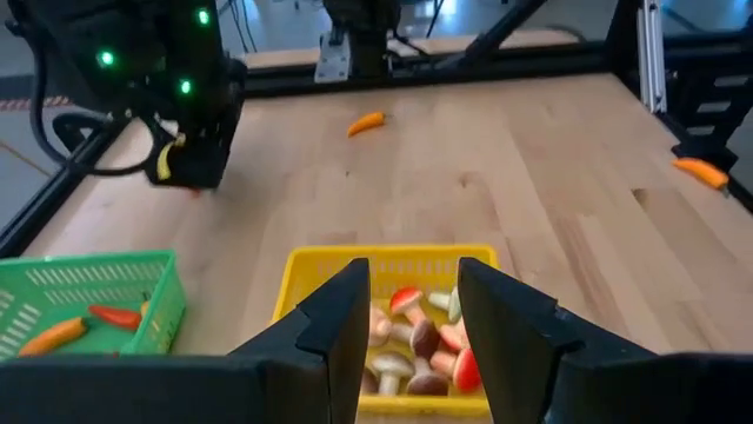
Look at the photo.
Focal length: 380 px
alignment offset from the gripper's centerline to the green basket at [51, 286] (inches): left by 11.3 / down by 4.3
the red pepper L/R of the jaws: left
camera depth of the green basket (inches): 12.5
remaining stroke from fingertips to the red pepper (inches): 6.4
